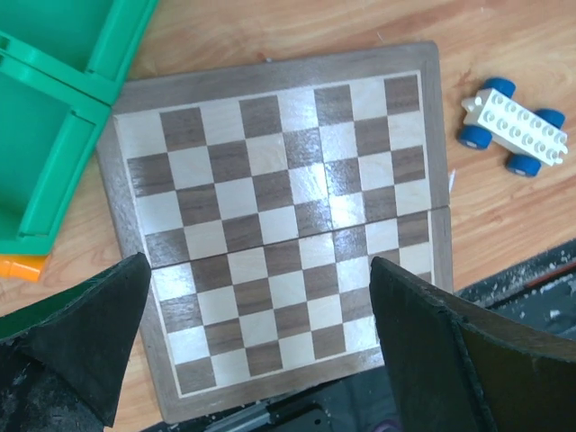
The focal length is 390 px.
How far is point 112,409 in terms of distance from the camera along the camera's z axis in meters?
0.112

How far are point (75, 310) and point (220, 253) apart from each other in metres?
0.230

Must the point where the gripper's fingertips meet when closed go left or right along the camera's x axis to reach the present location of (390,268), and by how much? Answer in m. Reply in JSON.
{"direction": "right", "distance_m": 0.046}

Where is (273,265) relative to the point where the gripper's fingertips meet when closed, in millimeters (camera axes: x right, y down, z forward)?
(-1, 24, 182)

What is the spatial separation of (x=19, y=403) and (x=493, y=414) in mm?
87

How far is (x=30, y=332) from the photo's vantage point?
0.236 feet

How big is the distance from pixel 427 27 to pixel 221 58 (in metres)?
0.188

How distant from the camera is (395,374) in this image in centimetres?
12.3

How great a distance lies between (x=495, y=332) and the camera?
84 millimetres

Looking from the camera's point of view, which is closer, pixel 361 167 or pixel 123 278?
pixel 123 278

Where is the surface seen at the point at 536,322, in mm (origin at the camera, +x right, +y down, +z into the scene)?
(275, 118, 447)

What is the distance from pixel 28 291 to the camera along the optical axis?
0.305 metres

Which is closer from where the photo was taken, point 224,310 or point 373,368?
point 224,310

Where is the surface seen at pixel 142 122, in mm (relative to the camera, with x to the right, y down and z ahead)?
(-109, -70, 284)

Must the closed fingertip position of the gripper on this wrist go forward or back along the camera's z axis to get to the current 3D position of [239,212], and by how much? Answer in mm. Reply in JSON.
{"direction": "forward", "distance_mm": 167}

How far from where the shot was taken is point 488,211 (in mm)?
409

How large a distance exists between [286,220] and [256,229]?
2.6 cm

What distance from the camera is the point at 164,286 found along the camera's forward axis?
0.309m

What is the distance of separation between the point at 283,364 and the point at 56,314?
0.294 m

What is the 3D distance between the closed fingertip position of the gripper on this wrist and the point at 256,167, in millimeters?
175

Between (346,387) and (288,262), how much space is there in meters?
0.159

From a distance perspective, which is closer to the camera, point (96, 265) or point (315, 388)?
point (96, 265)

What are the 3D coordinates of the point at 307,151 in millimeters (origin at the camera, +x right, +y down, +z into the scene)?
(15, -53, 322)

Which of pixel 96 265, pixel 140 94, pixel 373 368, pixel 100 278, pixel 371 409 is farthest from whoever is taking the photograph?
pixel 371 409

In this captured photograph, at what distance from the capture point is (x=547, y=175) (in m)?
0.420

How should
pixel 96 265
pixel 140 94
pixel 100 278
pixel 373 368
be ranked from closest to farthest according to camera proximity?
pixel 100 278, pixel 140 94, pixel 96 265, pixel 373 368

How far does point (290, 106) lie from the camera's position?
1.023 feet
